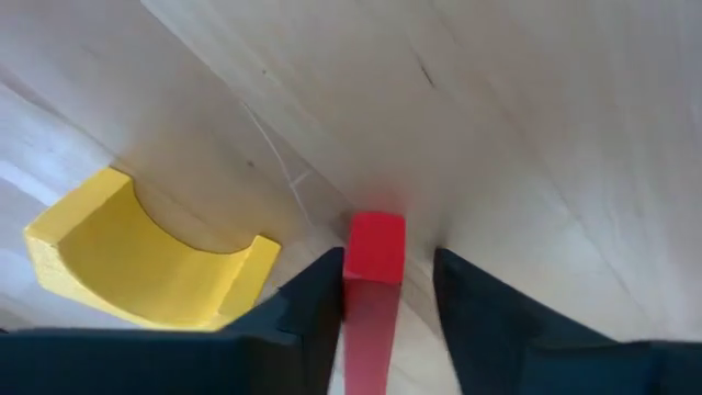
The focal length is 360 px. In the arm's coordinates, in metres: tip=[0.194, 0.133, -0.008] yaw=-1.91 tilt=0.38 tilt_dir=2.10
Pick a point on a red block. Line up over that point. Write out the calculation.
Red block: at (374, 261)
Where the gripper would land: (387, 262)
Offset right in the image ≈ -0.001 m
Offset up in the image ≈ 0.015 m
Image right, in the arm's axes = (cos(yaw), sin(yaw)) = (cos(-1.91), sin(-1.91)) = (-0.333, -0.943)
Image up, in the arm's axes = (-sin(yaw), cos(yaw)) = (0.943, -0.333)
Move = offset right × image right + offset up × image up = -0.001 × (-0.333, -0.943) + 0.015 × (0.943, -0.333) = (0.014, -0.004) m
Target = tip + move = (0.194, 0.133) + (0.014, -0.004) = (0.208, 0.129) m
Length of the move = √(0.014² + (-0.004)²) = 0.015 m
Lined up before moving (within 0.02 m)? 0.015 < 0.02, so yes
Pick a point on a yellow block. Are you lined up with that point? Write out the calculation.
Yellow block: at (113, 263)
Where the gripper would land: (387, 262)
Offset right in the image ≈ -0.076 m
Offset up in the image ≈ 0.006 m
Image right, in the arm's axes = (cos(yaw), sin(yaw)) = (cos(-1.91), sin(-1.91)) = (-0.333, -0.943)
Image up, in the arm's axes = (-sin(yaw), cos(yaw)) = (0.943, -0.333)
Move = offset right × image right + offset up × image up = -0.076 × (-0.333, -0.943) + 0.006 × (0.943, -0.333) = (0.031, 0.070) m
Target = tip + move = (0.194, 0.133) + (0.031, 0.070) = (0.225, 0.203) m
Length of the move = √(0.031² + 0.070²) = 0.077 m
Lined up (within 0.02 m)? 0.077 ≥ 0.02, so no
